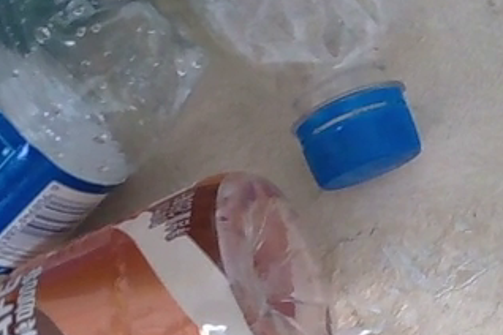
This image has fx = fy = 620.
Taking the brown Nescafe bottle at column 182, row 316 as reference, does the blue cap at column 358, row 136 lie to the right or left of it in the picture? right
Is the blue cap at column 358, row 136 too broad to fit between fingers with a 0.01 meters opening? yes
